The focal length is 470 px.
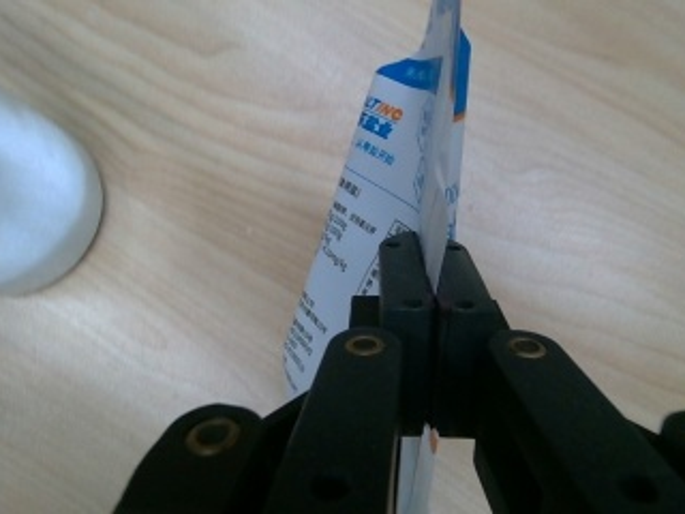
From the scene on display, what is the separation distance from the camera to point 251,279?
0.21 metres

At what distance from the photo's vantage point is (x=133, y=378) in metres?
0.20

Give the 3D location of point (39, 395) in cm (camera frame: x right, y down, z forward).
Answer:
(-12.6, 5.8, 20.5)

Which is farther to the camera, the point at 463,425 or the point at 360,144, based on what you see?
the point at 360,144

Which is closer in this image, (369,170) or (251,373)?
(369,170)

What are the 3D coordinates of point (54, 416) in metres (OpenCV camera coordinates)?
(-0.120, 0.067, 0.204)

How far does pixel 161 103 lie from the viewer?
21.7 centimetres

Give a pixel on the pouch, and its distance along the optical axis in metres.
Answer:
[377, 204], 0.133 metres

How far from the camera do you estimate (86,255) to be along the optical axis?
0.21m

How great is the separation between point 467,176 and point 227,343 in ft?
0.43

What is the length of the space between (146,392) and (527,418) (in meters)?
0.18

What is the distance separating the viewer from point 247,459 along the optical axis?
5.5 cm

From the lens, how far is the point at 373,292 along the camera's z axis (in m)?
0.14

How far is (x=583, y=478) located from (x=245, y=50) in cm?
22.2

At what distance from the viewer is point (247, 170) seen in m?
0.21

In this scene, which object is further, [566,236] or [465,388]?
[566,236]

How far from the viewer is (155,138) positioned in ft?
0.71

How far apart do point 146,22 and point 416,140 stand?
0.17 m
